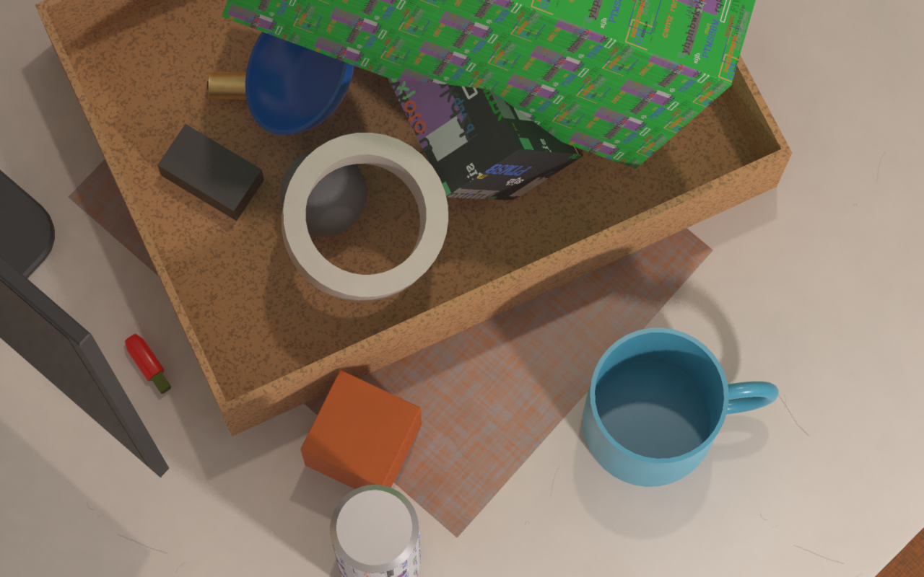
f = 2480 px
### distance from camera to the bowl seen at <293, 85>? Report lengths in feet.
5.4 feet.

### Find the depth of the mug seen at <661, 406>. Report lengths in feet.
5.3 feet.

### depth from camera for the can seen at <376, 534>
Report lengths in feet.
4.8 feet.

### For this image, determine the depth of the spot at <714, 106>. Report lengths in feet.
5.5 feet.

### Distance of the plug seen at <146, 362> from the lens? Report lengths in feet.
5.3 feet.

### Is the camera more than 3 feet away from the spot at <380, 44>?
Yes.

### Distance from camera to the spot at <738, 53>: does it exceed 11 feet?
No.

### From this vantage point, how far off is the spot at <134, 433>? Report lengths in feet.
4.5 feet.

